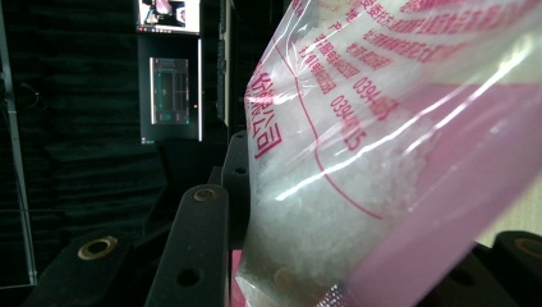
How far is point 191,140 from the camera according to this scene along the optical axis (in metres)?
1.778

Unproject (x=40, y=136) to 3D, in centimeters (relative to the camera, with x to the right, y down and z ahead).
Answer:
(-164.9, -12.5, 196.7)

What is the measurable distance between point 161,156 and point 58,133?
83.6 cm

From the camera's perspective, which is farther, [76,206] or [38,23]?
[76,206]

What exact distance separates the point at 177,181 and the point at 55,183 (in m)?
0.937

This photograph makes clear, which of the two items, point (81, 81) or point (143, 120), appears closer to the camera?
point (143, 120)

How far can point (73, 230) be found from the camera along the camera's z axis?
211.5 centimetres

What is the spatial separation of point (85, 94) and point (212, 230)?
92.03 inches

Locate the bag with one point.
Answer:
[384,154]

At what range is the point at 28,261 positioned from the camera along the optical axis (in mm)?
2122

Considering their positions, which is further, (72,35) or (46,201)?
(46,201)

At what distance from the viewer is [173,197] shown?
1944mm

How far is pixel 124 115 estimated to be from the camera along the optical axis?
201.4 cm

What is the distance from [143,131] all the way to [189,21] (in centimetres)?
72.8

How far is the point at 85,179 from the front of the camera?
2.062 meters

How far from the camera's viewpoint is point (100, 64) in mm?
1929

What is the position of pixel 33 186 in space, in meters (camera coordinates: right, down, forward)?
(-1.744, 0.238, 2.025)

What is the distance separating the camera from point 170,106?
172.1 centimetres
